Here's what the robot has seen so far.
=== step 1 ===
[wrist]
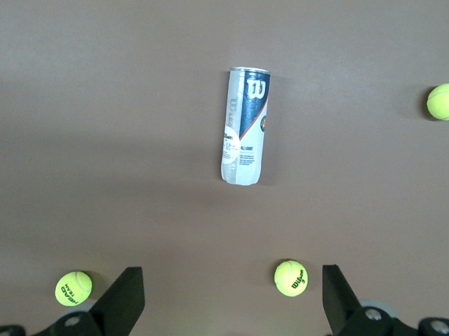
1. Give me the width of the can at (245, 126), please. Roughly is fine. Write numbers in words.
Seven centimetres
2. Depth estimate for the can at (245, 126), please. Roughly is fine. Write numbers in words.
Fifty-three centimetres
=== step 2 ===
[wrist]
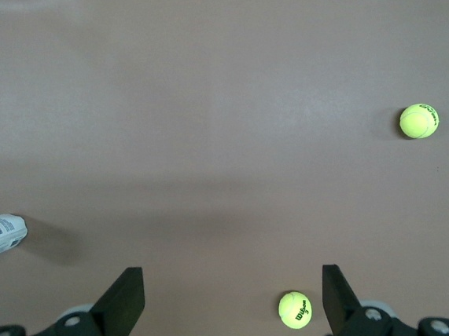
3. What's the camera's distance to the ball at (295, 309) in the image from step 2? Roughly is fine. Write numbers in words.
Sixty centimetres
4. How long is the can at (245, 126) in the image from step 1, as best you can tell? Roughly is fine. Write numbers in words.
Twenty-one centimetres
